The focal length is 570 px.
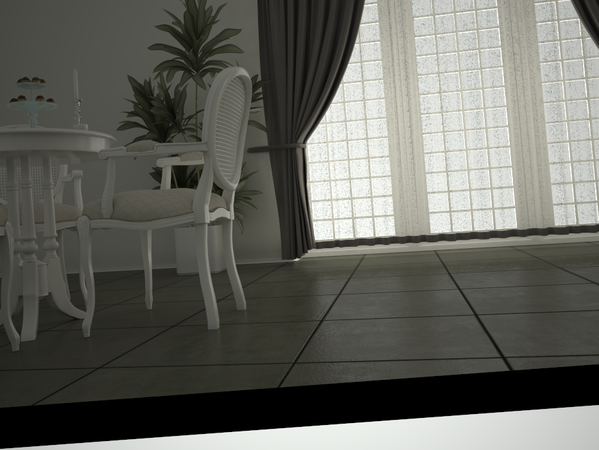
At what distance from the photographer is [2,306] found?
2.09 meters

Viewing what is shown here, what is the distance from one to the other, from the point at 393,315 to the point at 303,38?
285 centimetres

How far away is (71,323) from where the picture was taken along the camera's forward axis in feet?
8.61

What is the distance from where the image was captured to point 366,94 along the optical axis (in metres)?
4.53

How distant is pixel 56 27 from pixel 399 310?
4341mm

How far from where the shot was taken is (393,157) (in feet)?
15.0

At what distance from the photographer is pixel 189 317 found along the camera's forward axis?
254cm

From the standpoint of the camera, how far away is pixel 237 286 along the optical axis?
8.59 ft

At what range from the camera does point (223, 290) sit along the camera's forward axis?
3307mm

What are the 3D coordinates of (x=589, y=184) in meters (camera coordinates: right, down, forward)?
(2.19, -0.30, 4.24)

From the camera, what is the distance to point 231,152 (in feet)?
8.20

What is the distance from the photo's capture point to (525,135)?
4.39 m

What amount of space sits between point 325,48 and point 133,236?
91.5 inches

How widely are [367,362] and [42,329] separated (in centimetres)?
158

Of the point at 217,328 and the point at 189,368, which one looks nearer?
the point at 189,368

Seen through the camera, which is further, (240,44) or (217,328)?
(240,44)

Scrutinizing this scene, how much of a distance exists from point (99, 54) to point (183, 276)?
7.47 ft

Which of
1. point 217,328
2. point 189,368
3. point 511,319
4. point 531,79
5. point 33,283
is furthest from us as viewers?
point 531,79

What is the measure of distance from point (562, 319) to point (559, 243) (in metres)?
2.91

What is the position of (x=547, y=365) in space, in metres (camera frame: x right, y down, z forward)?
(0.64, 0.36, 1.49)

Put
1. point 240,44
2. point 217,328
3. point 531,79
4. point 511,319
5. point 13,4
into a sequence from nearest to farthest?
point 511,319 < point 217,328 < point 531,79 < point 240,44 < point 13,4

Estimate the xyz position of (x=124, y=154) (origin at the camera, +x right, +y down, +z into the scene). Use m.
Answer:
(-0.68, -0.27, 2.20)
